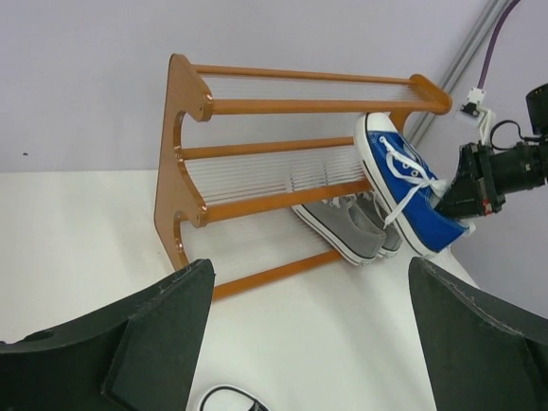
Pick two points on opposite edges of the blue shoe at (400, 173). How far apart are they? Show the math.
True size: about 23.2 cm
Edges: (369, 113), (440, 250)
Size in the image = sqrt((440 - 369)^2 + (250 - 113)^2) = 154 px
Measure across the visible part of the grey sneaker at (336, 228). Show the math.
True size: about 8.8 cm
Edges: (326, 240), (357, 206)
Size in the image = sqrt((357 - 326)^2 + (240 - 206)^2) = 46 px
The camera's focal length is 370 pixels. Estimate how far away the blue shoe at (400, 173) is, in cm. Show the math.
Depth = focal length * true size / size in the image = 370 * 23.2 / 154 = 55.7 cm
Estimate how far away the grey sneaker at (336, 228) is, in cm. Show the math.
Depth = focal length * true size / size in the image = 370 * 8.8 / 46 = 70.8 cm
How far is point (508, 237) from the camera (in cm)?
81.8
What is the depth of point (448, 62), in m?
0.858
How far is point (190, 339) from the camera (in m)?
0.121
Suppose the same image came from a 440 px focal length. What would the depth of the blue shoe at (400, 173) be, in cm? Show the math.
Depth = focal length * true size / size in the image = 440 * 23.2 / 154 = 66.3 cm
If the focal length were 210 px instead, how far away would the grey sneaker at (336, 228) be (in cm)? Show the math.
Depth = focal length * true size / size in the image = 210 * 8.8 / 46 = 40.2 cm
